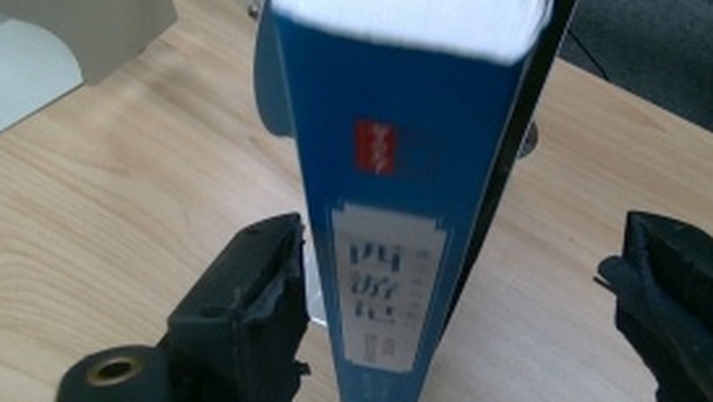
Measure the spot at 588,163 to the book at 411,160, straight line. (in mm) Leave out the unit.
306
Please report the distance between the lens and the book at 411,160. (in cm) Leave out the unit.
7.8
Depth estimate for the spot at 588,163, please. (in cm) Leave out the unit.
34.8
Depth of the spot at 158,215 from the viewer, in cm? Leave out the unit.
33.0
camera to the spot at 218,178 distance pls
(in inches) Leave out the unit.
13.5
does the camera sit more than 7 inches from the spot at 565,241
yes
